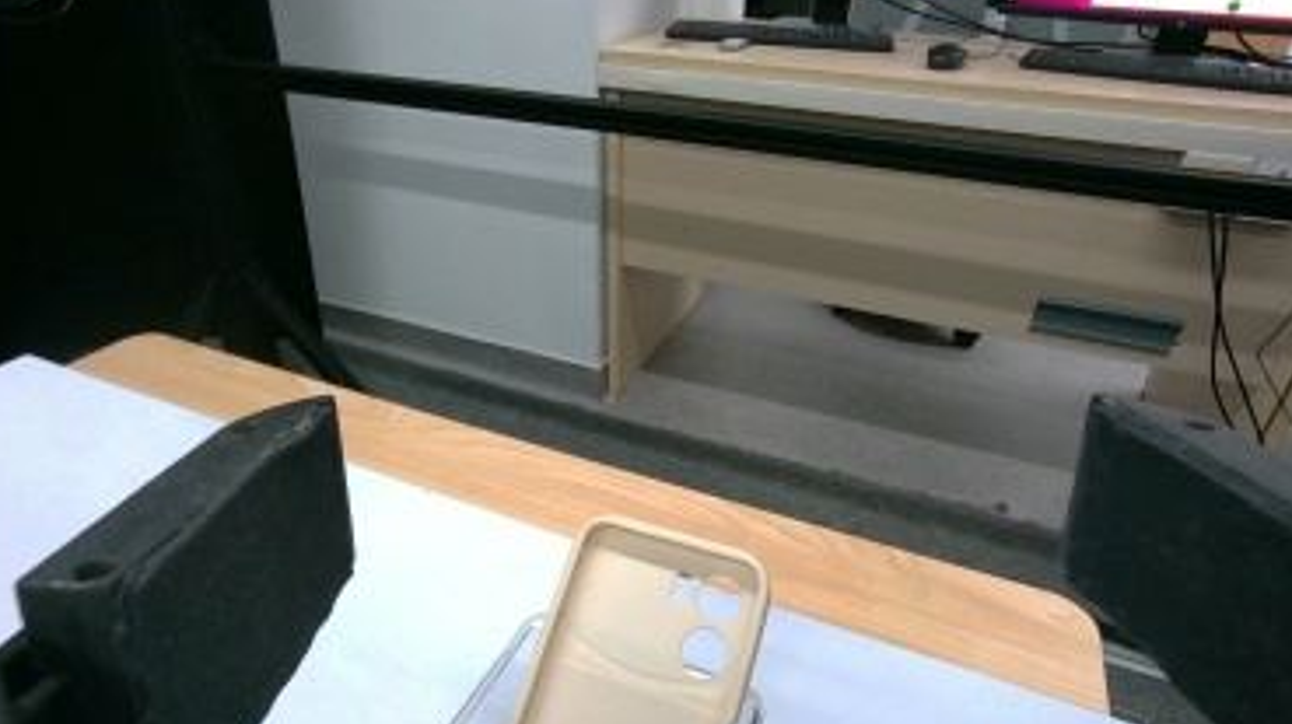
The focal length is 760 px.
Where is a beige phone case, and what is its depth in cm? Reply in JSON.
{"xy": [638, 680], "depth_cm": 28.8}
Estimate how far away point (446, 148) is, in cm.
159.1
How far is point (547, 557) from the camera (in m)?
0.438
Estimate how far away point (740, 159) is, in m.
1.368
